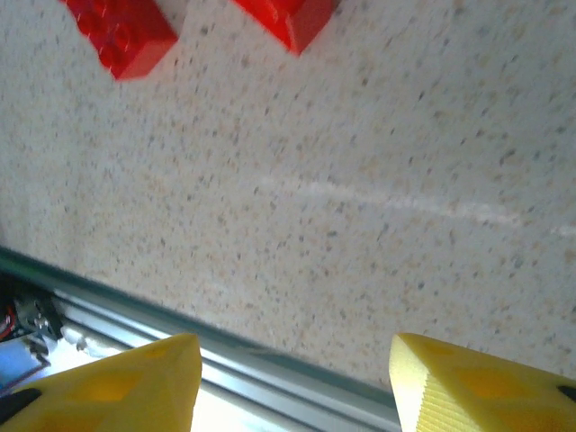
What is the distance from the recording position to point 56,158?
9.89 inches

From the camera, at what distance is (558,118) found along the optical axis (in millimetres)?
115

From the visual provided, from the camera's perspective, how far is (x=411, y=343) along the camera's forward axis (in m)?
0.080

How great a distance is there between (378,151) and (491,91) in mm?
45

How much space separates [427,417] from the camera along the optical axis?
0.069 metres

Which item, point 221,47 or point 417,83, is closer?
point 417,83

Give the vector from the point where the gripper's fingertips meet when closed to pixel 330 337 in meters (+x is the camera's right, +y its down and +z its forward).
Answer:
(0.023, 0.035, 0.115)

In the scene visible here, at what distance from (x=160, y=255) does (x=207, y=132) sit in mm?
107

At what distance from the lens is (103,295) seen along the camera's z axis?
1.109 ft

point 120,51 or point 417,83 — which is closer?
point 417,83

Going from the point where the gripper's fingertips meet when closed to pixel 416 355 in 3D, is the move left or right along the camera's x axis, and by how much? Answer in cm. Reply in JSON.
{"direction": "right", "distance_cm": 2.6}

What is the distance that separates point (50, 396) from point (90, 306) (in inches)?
12.49

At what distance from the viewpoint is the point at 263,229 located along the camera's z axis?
194 mm

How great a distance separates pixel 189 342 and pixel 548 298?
0.467ft

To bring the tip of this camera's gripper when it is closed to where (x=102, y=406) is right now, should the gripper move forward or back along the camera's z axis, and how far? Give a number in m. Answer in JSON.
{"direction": "back", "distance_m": 0.035}

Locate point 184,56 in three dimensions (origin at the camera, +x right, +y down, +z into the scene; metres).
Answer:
(-0.050, -0.078, 0.167)

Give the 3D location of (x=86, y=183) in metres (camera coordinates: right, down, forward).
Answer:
(-0.143, -0.026, 0.248)

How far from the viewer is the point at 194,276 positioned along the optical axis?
0.240m

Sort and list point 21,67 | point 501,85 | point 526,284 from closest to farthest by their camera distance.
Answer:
point 501,85, point 526,284, point 21,67

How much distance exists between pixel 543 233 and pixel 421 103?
68 mm

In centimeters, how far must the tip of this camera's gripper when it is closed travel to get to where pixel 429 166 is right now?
9.1

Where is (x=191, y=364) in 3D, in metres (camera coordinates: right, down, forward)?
(-0.024, 0.035, 0.085)

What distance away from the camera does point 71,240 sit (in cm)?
29.4

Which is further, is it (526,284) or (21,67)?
(21,67)

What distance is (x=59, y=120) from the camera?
0.230 metres

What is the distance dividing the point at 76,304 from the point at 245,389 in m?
0.203

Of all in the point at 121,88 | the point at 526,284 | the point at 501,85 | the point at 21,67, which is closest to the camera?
the point at 501,85
